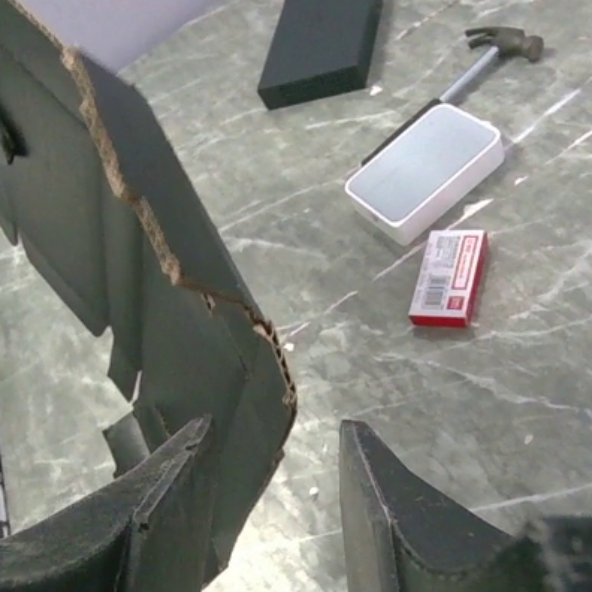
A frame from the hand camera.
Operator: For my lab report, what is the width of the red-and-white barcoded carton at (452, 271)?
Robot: Width-wise, the red-and-white barcoded carton at (452, 271) comes in at 4.0 cm.
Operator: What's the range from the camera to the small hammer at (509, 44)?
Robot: Measured from the camera, the small hammer at (509, 44) is 51.5 cm away.
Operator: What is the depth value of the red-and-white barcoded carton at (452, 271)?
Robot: Seen from the camera, the red-and-white barcoded carton at (452, 271) lies at a depth of 42.4 cm.
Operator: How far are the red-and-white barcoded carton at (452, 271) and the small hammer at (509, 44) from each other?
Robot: The straight-line distance between the red-and-white barcoded carton at (452, 271) and the small hammer at (509, 44) is 22.4 cm.
